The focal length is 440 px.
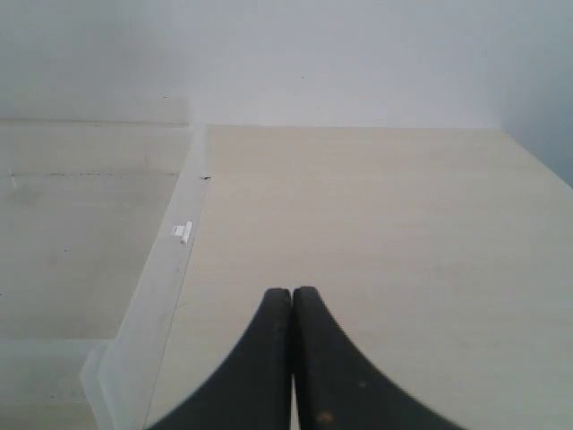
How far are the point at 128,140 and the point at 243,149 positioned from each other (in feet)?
0.541

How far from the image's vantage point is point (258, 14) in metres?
0.612

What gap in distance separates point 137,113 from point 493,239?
0.530 meters

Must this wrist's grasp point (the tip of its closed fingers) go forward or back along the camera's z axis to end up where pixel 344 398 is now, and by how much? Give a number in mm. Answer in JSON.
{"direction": "back", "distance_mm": 52}

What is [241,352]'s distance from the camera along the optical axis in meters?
0.084

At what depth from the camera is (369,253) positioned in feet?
1.431

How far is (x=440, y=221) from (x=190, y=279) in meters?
0.275

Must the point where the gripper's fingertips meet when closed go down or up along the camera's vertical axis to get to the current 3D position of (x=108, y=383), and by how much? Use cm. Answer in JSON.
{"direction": "down", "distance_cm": 6.9}

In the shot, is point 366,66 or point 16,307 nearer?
point 16,307

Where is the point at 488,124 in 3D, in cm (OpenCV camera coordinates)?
(32.9, -11.9, 72.1)

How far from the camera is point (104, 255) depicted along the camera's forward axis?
42.2cm

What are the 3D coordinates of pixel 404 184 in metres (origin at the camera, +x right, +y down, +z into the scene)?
(0.150, -0.015, 0.557)

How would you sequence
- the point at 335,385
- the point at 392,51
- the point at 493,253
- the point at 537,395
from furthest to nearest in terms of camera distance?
the point at 392,51
the point at 493,253
the point at 537,395
the point at 335,385

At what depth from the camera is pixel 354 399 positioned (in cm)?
6.8

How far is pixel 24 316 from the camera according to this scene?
356mm

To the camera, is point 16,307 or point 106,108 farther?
point 106,108

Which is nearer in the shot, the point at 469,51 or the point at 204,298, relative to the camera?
the point at 204,298

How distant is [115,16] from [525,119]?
642 mm

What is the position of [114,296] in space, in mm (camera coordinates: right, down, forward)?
(-147, 85, 381)

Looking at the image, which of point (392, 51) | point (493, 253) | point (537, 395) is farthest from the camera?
point (392, 51)

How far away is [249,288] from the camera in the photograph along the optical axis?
38.8 cm

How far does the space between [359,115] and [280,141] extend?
0.142 m

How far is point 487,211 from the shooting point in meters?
0.509

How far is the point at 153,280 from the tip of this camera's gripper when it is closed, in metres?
0.217

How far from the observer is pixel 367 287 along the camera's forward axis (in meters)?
0.394

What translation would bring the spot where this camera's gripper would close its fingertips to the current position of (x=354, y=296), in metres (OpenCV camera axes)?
(0.059, 0.053, 0.263)

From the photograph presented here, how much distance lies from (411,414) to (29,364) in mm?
272
